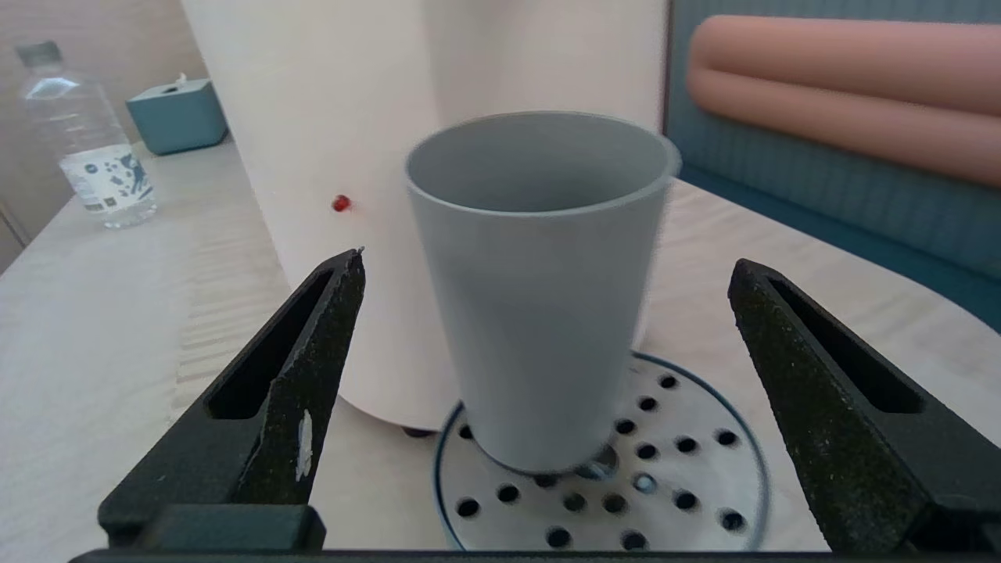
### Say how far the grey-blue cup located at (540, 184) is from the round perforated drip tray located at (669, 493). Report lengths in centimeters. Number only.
11.8

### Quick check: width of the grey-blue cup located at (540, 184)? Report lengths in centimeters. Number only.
6.5

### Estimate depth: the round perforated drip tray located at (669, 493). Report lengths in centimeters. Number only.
17.8

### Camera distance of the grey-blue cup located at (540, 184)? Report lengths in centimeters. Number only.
18.6

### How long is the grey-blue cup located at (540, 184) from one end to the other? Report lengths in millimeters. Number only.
121

